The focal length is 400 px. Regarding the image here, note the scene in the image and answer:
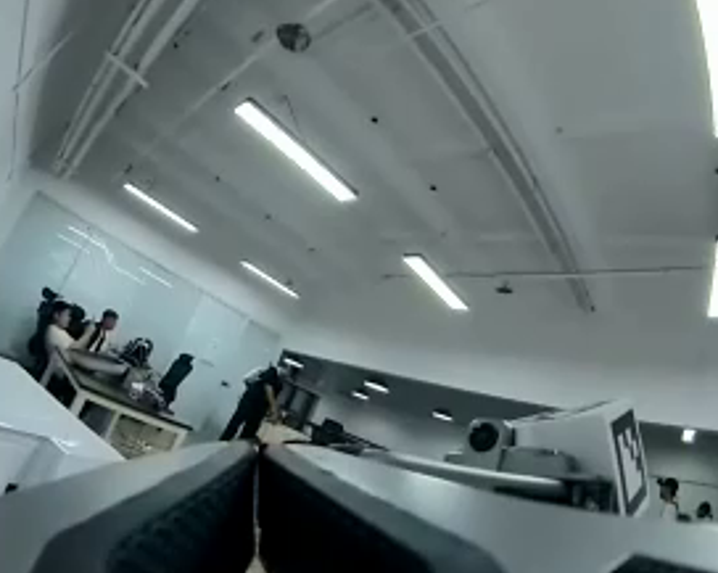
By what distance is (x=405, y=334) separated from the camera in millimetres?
5973

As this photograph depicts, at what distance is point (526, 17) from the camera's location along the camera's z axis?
206.9 centimetres

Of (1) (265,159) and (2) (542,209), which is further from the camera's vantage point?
(1) (265,159)

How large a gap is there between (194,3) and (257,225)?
3924mm

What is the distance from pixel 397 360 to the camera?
573.8 cm

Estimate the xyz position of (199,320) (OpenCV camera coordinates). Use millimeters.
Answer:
(-2135, 491, 5088)

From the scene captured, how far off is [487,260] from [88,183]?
17.139 ft

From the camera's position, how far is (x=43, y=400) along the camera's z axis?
37.5 cm

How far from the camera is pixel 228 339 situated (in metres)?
5.272

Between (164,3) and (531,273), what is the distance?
4.404 m

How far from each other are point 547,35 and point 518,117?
2.333ft

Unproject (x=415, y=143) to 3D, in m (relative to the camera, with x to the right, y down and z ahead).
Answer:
(0.536, -1.261, 3.496)

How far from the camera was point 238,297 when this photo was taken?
544.5 centimetres

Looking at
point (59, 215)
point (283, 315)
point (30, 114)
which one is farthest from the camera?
point (283, 315)

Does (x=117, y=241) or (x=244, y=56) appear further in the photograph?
(x=117, y=241)

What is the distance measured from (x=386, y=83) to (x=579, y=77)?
138.9 centimetres

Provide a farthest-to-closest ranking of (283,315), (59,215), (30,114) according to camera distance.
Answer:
(283,315), (59,215), (30,114)

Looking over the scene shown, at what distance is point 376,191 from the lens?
4.325 meters

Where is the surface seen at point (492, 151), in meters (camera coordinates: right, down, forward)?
(1.083, -1.044, 3.103)

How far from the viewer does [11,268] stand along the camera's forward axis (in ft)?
12.374

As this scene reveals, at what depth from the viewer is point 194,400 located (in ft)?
16.140

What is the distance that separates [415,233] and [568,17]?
3.087 m

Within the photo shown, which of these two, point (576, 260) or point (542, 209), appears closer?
point (542, 209)
